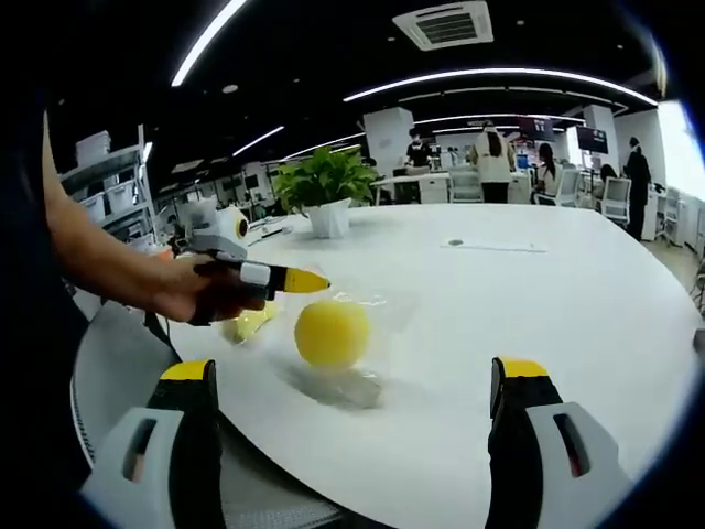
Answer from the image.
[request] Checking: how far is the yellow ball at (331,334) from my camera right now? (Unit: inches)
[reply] 9.4 inches
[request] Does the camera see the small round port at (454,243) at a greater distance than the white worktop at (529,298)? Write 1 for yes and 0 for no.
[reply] 1
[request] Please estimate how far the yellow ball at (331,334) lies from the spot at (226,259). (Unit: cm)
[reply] 14.4 centimeters
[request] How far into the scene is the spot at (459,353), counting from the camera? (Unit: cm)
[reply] 24.9 centimeters
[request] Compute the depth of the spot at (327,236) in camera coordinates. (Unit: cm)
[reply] 84.3 centimeters
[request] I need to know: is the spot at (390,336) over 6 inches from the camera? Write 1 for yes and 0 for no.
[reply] 1
